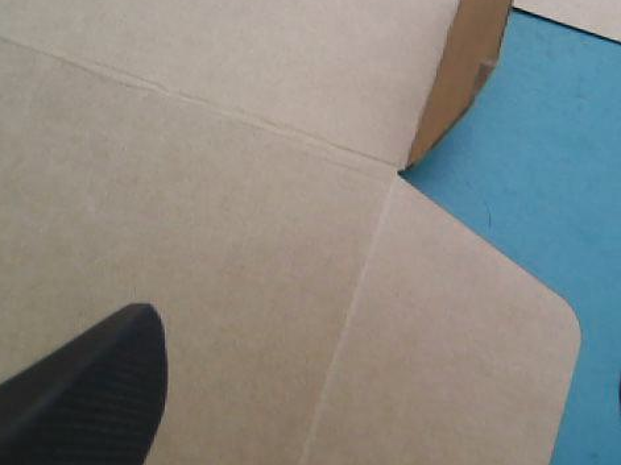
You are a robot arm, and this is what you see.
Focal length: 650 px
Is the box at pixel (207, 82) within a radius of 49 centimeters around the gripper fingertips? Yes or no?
yes
